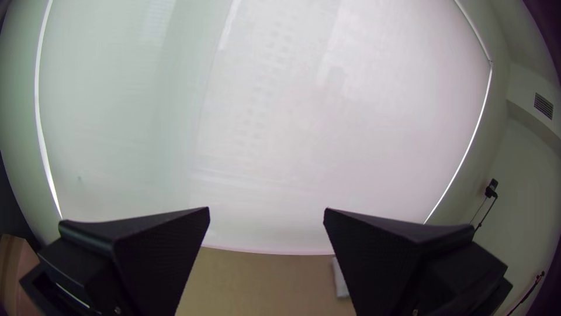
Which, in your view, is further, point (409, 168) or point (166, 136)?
point (409, 168)

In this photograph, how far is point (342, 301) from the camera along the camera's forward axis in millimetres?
535

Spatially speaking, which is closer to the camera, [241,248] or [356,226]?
[356,226]

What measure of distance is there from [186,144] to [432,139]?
0.871m

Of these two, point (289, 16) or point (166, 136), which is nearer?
point (289, 16)

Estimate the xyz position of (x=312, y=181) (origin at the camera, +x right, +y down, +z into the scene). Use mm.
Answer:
(133, 63, 592)

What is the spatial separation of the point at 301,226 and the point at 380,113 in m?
0.448

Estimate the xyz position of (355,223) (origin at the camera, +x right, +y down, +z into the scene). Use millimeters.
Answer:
(36, 26, 74)

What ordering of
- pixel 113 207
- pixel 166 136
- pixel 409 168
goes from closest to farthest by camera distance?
pixel 166 136 → pixel 113 207 → pixel 409 168

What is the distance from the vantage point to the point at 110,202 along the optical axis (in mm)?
500

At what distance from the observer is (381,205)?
71.5 centimetres

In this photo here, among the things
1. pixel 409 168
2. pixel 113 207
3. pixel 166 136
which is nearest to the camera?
pixel 166 136

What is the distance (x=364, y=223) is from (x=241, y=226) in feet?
1.968

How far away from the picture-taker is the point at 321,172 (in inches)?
22.89

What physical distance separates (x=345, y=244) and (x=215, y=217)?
1.855ft

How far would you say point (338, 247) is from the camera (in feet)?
0.287

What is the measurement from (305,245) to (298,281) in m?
0.158

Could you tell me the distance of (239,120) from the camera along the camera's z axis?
1.528ft

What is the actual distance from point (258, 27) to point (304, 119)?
0.249 metres

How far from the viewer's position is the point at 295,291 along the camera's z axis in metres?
0.549

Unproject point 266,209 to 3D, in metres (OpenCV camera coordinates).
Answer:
(-0.004, 0.149, 0.610)

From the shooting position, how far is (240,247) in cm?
65.9

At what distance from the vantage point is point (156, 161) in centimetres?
47.5
